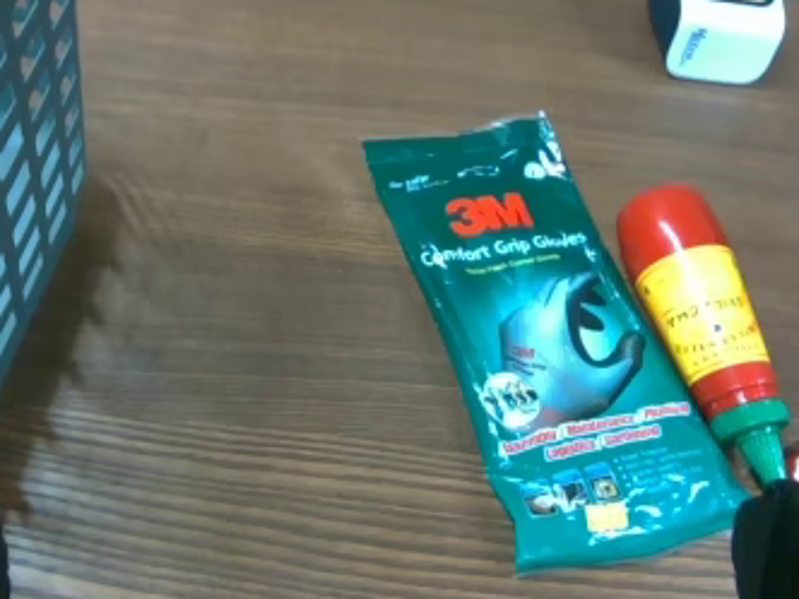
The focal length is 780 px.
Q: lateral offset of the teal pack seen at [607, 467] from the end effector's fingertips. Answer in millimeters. Right 113 millimeters
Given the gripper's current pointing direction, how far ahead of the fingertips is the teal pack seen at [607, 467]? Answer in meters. 0.234 meters
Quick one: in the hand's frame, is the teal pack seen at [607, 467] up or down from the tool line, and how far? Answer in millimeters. Down 203 millimeters
